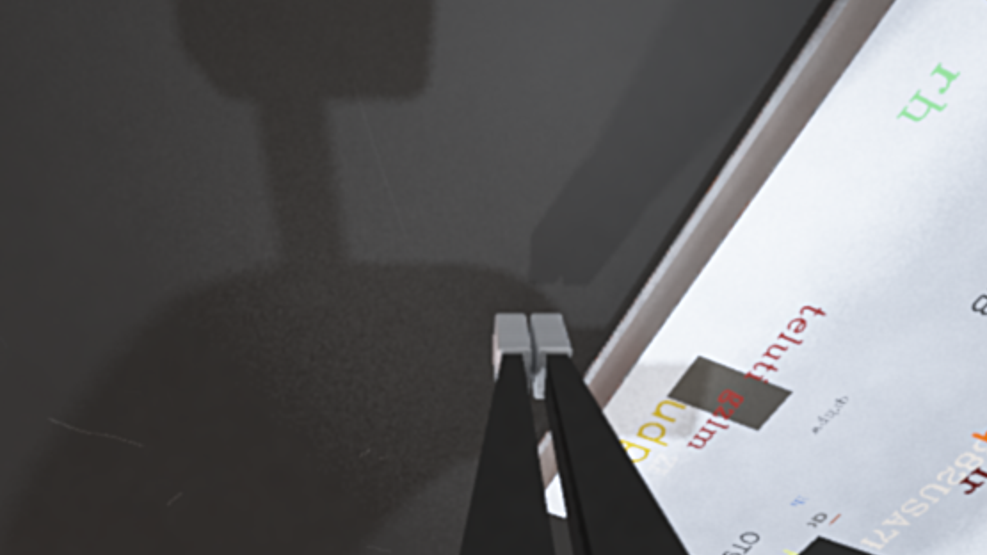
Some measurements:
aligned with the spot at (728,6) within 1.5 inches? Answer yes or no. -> No
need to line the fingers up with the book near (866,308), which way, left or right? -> Right
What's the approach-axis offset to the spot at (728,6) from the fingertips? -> 0.4 inches
